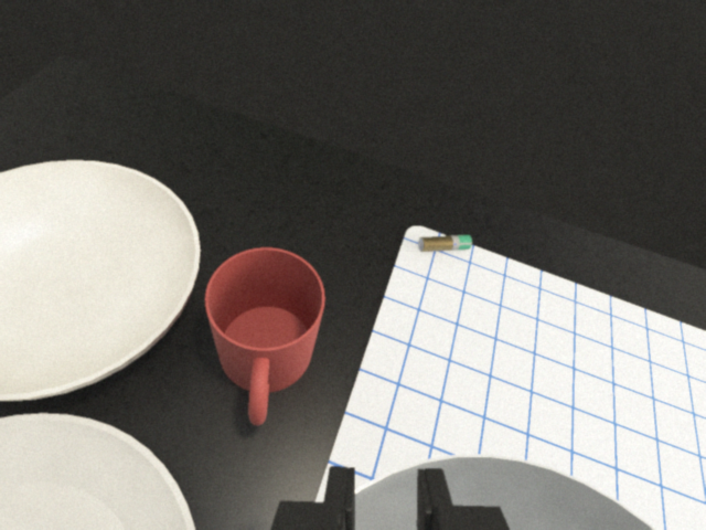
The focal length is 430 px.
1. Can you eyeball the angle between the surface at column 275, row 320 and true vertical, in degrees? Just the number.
90
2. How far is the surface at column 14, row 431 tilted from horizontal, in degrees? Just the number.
39
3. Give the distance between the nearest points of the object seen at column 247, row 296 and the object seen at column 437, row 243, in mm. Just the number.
133
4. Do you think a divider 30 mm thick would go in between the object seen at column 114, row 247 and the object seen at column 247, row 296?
no
